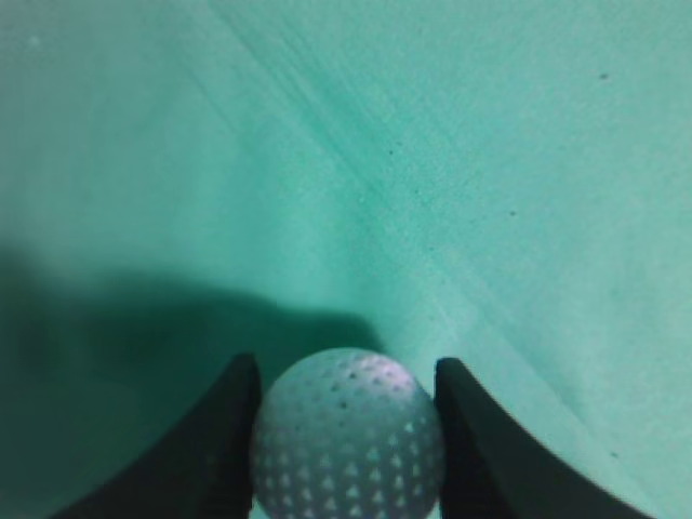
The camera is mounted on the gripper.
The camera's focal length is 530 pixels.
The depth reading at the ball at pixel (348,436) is 4 in.
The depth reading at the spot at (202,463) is 3 in.
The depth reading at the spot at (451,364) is 4 in.
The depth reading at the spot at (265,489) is 4 in.
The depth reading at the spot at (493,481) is 3 in.
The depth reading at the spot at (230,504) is 3 in.
